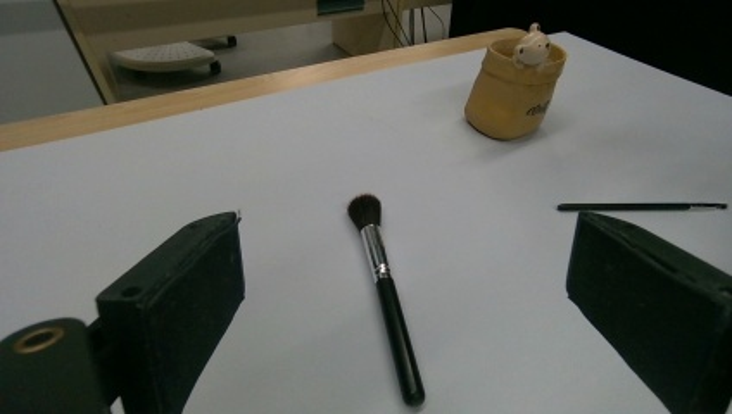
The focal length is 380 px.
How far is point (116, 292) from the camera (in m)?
0.059
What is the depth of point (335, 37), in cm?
209.9
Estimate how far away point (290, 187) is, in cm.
31.1
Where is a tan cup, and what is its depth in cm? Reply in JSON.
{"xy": [511, 92], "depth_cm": 34.4}
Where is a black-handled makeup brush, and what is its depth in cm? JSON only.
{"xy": [365, 207], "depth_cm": 27.7}
